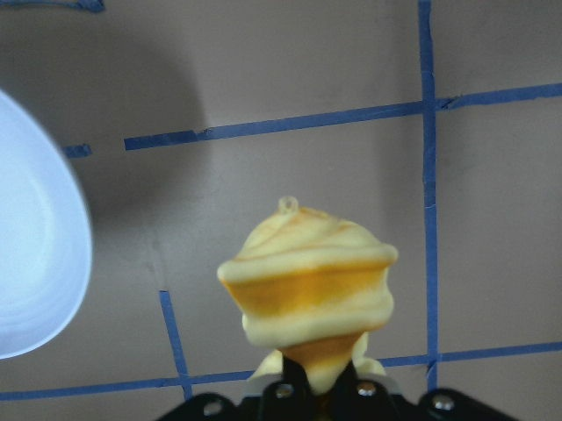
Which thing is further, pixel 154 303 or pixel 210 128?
pixel 154 303

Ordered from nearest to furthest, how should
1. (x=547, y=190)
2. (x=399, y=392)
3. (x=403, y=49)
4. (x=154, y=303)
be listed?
(x=399, y=392), (x=403, y=49), (x=547, y=190), (x=154, y=303)

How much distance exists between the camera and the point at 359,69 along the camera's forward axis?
12.59 inches

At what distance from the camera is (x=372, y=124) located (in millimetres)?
332

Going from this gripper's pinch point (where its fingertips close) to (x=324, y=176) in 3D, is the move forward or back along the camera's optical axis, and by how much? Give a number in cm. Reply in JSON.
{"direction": "forward", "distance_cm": 18.6}

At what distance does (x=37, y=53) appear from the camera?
320 millimetres

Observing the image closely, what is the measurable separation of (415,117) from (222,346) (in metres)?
0.275

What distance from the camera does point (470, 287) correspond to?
374mm

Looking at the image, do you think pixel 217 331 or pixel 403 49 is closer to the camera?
pixel 403 49

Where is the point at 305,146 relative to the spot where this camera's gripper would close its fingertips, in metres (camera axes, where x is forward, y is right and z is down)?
(0.179, 0.007, -0.110)

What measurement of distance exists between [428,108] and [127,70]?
241 mm

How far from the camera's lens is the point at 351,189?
0.349 m

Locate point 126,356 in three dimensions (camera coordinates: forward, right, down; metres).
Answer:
(0.404, -0.155, 0.145)

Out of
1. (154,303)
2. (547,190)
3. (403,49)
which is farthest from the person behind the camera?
(154,303)

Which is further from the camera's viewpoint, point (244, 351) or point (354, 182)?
point (244, 351)

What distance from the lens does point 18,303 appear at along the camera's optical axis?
345 mm

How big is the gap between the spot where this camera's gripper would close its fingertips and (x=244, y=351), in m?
0.257

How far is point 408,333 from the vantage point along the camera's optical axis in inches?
15.35

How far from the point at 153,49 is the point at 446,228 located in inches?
11.21

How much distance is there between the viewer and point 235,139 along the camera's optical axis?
33.7cm

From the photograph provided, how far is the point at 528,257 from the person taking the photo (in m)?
0.364

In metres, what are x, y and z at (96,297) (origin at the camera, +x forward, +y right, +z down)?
(0.385, -0.176, 0.082)

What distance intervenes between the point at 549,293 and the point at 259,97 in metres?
0.316

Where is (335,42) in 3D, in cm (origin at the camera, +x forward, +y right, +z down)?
(31.4, 4.1, -12.9)

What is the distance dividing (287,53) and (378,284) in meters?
0.243

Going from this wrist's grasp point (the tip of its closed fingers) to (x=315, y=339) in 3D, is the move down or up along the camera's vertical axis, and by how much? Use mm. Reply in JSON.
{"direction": "up", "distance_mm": 19}

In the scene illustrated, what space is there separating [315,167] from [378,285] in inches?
8.95
